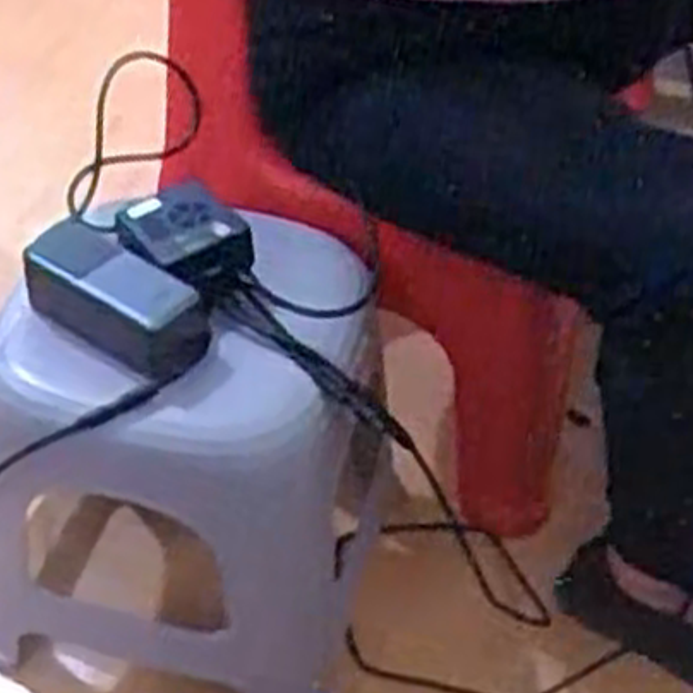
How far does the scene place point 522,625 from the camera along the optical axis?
3.707 feet

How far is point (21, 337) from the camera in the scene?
97.0cm

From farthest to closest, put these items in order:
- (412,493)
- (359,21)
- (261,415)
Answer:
(412,493), (359,21), (261,415)

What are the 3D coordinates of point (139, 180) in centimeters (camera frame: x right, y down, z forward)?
(-18.4, -14.7, 115.0)

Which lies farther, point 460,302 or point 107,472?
point 460,302

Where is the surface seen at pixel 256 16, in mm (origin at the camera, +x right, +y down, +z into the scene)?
(-80, -293, 1157)

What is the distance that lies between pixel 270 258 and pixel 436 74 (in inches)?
7.85

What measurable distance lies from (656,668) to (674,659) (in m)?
0.018

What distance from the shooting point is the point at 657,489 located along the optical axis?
1128 millimetres

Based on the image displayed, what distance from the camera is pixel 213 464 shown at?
2.984 feet

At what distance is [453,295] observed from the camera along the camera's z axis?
112.4 cm

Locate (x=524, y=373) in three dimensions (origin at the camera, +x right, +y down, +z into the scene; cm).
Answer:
(15.3, 2.3, 114.1)

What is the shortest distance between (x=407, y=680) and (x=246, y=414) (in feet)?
1.089

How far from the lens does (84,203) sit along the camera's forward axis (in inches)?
42.12

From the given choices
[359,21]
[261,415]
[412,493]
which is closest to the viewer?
[261,415]

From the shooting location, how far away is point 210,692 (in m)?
1.071

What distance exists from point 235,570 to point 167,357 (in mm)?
178

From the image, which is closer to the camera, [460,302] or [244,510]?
[244,510]

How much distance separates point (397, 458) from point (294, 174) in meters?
0.274

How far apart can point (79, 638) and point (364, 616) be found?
0.838ft

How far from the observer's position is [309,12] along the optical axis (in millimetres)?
1095

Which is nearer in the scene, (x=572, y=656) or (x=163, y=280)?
(x=163, y=280)

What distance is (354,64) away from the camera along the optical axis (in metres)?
1.094
